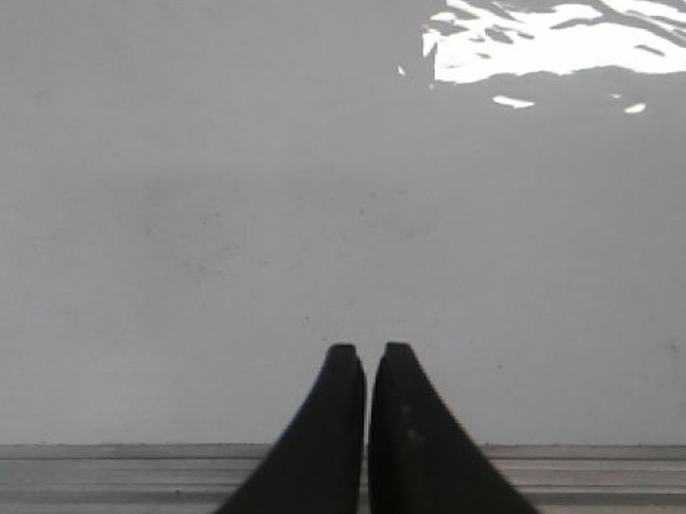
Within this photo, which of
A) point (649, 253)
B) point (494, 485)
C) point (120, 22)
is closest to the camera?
point (494, 485)

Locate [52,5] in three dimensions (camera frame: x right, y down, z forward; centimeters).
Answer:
(-7.2, -6.3, 17.7)

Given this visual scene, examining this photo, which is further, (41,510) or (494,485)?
(41,510)

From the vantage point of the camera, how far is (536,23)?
165 mm

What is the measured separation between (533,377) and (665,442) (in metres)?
0.028

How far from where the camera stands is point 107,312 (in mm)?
164

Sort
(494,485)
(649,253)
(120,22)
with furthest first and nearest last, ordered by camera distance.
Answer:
(120,22), (649,253), (494,485)

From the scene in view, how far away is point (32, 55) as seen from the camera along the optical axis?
17.6 centimetres

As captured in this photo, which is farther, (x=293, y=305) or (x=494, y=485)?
(x=293, y=305)

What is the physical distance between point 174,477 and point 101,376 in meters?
0.027

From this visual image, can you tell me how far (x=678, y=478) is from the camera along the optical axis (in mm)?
146

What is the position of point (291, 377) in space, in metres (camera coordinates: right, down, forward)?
(-0.011, 0.026, 0.157)

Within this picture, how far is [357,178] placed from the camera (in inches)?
6.39

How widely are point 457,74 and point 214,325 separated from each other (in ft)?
0.263

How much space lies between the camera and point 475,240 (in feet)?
0.516

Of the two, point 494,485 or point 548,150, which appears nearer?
point 494,485

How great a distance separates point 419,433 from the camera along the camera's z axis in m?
0.087

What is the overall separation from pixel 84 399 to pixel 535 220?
10.6 centimetres

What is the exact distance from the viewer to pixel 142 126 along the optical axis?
0.170 meters

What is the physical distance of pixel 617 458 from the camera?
0.148 metres

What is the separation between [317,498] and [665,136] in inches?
4.86

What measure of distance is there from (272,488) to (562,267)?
98mm

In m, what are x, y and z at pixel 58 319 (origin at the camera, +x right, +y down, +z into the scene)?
(-0.063, 0.014, 0.164)
